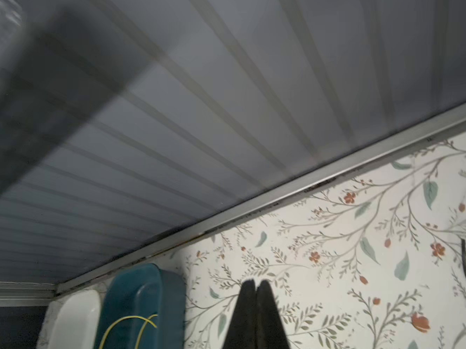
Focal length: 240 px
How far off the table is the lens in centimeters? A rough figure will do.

About 34 centimeters

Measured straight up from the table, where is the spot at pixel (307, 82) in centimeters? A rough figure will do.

About 16 centimeters

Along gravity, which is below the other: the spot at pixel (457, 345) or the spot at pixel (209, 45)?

The spot at pixel (457, 345)

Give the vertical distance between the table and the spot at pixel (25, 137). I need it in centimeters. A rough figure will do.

About 29 centimeters

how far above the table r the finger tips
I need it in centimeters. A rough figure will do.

About 25 centimeters

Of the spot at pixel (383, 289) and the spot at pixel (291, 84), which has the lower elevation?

The spot at pixel (383, 289)

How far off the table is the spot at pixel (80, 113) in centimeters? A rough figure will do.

About 27 centimeters

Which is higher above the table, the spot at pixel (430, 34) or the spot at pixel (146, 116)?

The spot at pixel (146, 116)

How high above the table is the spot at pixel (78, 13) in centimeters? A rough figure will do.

About 32 centimeters

